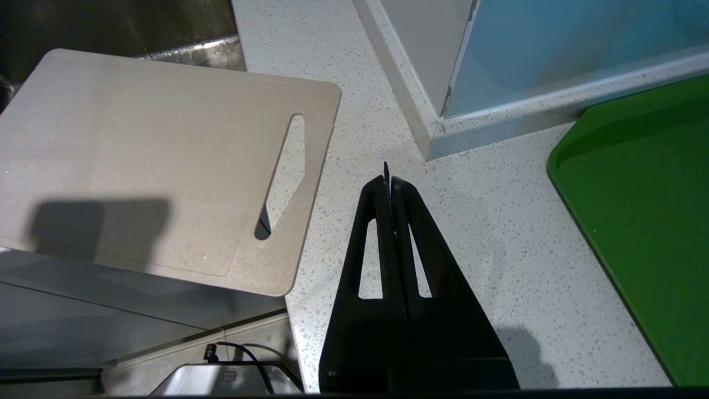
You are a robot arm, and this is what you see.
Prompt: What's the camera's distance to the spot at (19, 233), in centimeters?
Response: That's 37.3 cm.

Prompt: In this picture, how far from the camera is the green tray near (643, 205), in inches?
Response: Maybe 14.6 in.

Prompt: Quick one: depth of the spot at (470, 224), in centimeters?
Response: That's 36.7 cm.

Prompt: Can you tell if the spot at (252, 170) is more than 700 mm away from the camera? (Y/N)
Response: N

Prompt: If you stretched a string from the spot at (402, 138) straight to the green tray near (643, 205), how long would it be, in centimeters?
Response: Around 26.5 cm.

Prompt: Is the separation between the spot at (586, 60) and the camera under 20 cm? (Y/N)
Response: N

